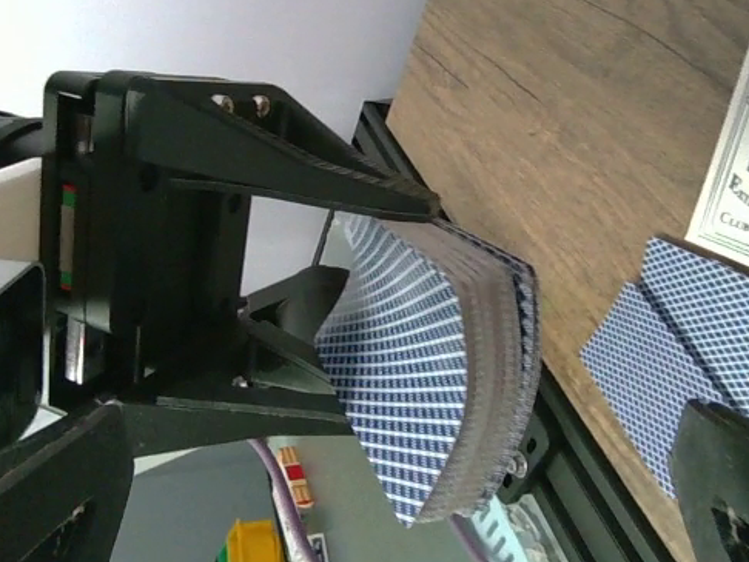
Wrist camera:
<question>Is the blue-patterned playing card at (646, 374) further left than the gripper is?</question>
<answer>No.</answer>
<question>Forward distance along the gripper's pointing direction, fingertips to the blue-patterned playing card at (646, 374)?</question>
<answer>16.2 centimeters.</answer>
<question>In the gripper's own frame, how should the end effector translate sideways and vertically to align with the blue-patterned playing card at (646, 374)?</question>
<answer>Right by 12.0 centimeters / down by 12.0 centimeters.</answer>
